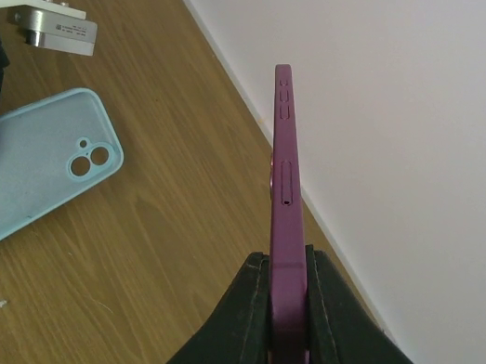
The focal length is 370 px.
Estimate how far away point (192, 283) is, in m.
0.359
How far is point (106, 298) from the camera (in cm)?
30.0
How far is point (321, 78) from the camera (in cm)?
49.6
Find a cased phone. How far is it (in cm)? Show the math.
Location: (56, 145)
Edges: (8, 113), (62, 205)
Apparent span = √((62 - 8)² + (205 - 113)²) = 107 px
Physical span ≈ 7.7 cm
Distance = focal length × physical span / apparent span = 370 × 7.7 / 107 = 26.6 cm
